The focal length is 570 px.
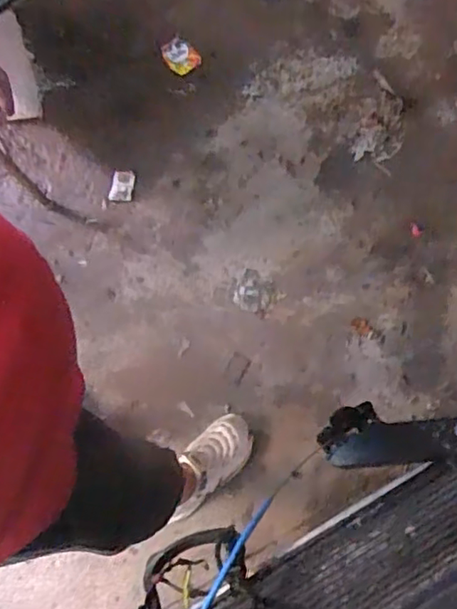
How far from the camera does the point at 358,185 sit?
155.9 centimetres

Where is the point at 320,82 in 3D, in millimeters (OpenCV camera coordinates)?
(278, -641, 1672)

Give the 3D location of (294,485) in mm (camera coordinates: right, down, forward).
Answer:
(164, 443, 1344)

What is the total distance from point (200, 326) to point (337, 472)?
52.7cm

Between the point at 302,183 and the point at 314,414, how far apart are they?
64.3cm

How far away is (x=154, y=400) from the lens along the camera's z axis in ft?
4.910

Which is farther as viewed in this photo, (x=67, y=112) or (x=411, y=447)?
(x=67, y=112)

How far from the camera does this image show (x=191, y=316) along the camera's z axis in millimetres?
1561

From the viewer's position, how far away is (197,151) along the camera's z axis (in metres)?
1.671

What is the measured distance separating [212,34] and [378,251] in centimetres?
84.0

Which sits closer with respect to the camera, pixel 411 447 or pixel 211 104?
pixel 411 447

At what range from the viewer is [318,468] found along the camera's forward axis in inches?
53.22

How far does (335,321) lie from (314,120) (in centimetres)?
59.4

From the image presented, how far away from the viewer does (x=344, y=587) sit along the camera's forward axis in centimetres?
87.2

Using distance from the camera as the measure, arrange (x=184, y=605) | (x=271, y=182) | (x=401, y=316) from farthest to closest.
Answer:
1. (x=271, y=182)
2. (x=401, y=316)
3. (x=184, y=605)

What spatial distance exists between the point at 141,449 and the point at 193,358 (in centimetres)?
55.6

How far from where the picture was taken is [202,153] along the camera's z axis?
1.668 meters

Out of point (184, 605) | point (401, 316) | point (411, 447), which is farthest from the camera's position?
point (401, 316)

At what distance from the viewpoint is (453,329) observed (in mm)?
1404

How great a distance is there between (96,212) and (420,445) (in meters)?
1.095

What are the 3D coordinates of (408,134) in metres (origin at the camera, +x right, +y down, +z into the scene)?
(0.512, -0.473, 1.561)

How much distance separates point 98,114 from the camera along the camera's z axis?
1808mm

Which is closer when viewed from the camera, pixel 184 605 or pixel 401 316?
pixel 184 605
